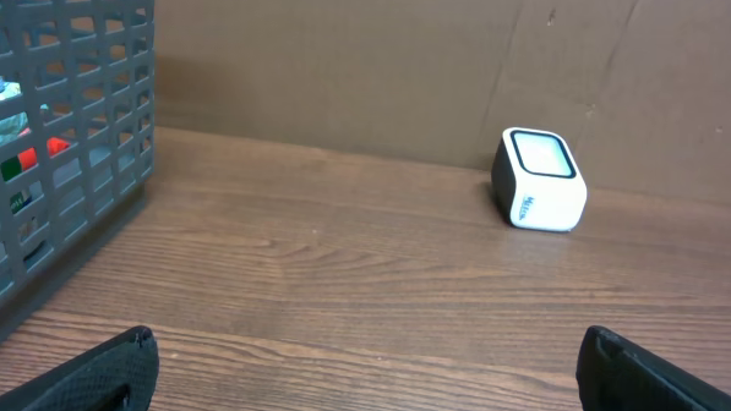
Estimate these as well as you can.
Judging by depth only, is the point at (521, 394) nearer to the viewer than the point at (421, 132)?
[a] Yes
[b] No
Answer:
a
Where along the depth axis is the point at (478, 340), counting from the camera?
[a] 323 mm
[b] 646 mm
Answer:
a
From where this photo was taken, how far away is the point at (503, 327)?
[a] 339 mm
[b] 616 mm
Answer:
a
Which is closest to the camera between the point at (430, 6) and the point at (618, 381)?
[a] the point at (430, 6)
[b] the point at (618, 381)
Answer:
b
